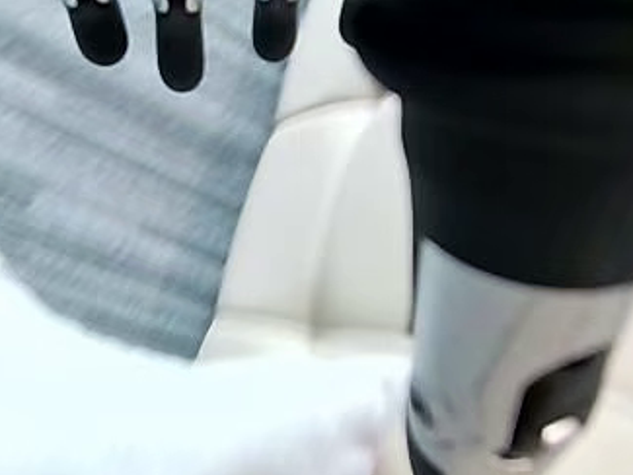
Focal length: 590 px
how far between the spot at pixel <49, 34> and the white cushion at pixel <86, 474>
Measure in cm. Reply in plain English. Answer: The spot at pixel <49, 34> and the white cushion at pixel <86, 474> are 50.7 cm apart.
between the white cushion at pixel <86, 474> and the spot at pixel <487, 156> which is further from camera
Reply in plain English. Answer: Between the white cushion at pixel <86, 474> and the spot at pixel <487, 156>, the object deeper in the scene is the white cushion at pixel <86, 474>.
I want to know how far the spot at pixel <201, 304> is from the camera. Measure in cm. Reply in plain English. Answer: From the lens, the spot at pixel <201, 304> is about 70.2 cm away.
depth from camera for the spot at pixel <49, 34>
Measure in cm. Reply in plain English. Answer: Looking through the camera, the spot at pixel <49, 34> is about 60.0 cm away.
